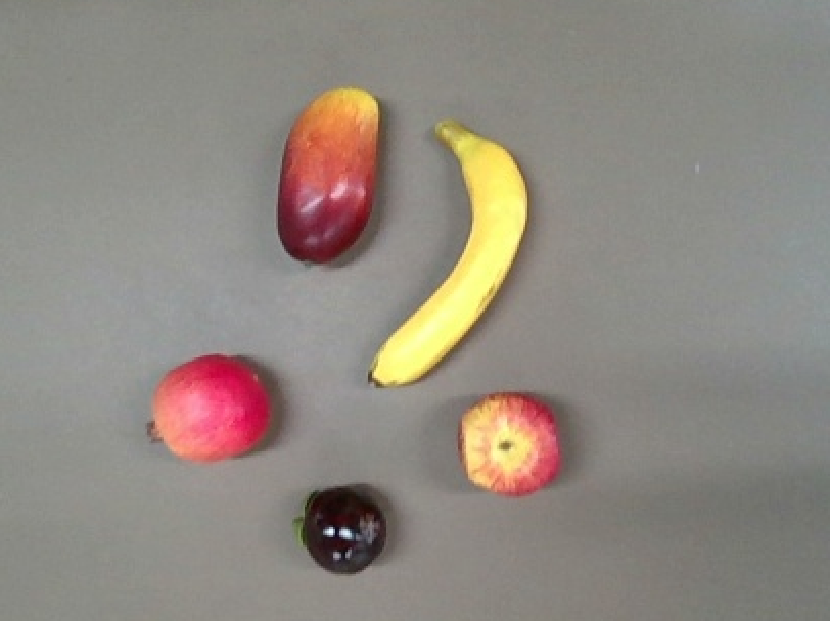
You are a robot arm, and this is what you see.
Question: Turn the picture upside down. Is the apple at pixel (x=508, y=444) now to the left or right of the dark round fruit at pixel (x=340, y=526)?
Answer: Left.

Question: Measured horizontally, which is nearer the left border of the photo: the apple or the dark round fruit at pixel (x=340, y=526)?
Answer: The dark round fruit.

